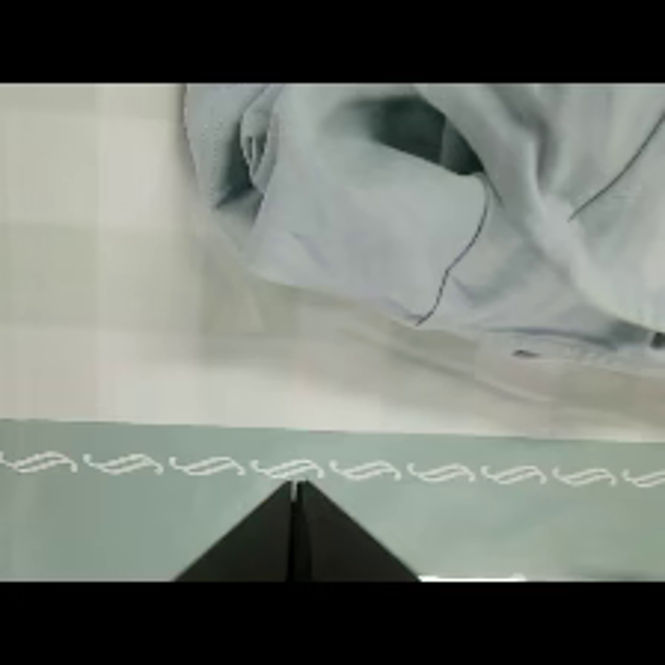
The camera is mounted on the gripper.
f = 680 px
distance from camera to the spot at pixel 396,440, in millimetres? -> approximately 318 millimeters
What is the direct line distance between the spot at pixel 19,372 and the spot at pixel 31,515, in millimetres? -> approximately 68 millimeters
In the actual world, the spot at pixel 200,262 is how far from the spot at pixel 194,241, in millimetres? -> approximately 9 millimeters
